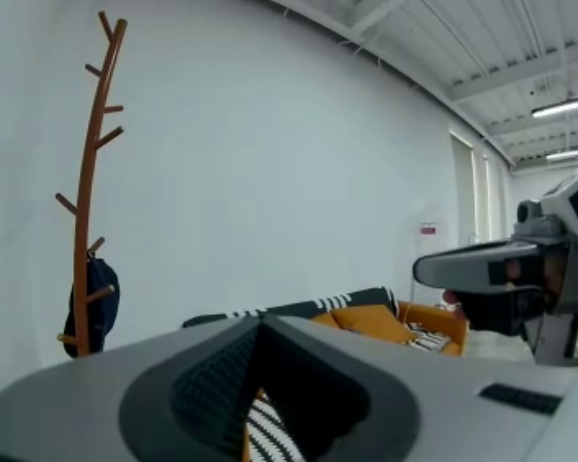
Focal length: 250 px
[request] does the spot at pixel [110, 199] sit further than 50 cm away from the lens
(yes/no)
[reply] Yes.
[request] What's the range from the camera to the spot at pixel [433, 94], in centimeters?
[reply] 254 cm.
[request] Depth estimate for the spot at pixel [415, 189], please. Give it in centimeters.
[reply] 228 cm.
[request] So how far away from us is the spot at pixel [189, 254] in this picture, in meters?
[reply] 1.13 m.
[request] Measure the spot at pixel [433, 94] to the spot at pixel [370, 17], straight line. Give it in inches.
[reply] 59 in.
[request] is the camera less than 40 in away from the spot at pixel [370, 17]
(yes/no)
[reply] No.
